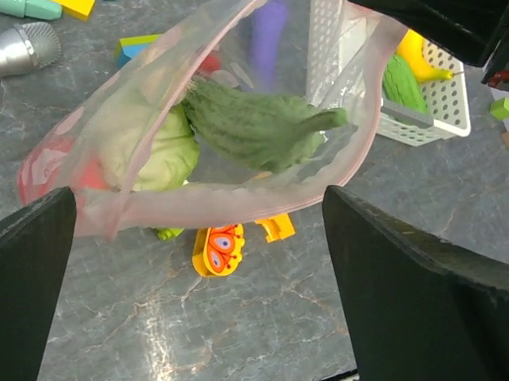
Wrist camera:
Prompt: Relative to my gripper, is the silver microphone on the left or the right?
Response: Left

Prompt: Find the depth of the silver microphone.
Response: 0.403 m

